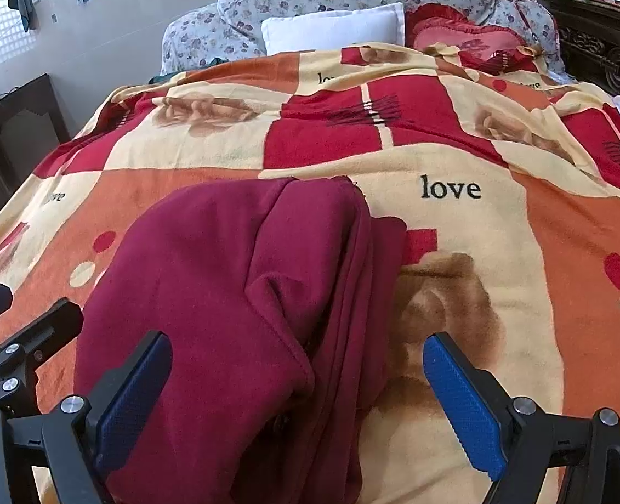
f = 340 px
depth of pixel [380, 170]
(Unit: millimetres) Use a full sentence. Pixel [380, 170] lies at roughly 307 millimetres from the camera.
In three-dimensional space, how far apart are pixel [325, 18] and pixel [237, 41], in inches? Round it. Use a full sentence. Measured in 3D, the distance from pixel [325, 18] to pixel [237, 41] is 11 inches.
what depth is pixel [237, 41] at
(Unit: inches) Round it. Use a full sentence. Pixel [237, 41] appears at a camera distance of 34 inches.
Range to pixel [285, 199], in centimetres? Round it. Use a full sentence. The z-distance from the camera to pixel [285, 199] is 24 centimetres.
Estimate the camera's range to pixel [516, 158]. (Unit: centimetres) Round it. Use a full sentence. Seen from the camera, pixel [516, 158] lies at a depth of 30 centimetres.
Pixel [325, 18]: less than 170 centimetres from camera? Yep.
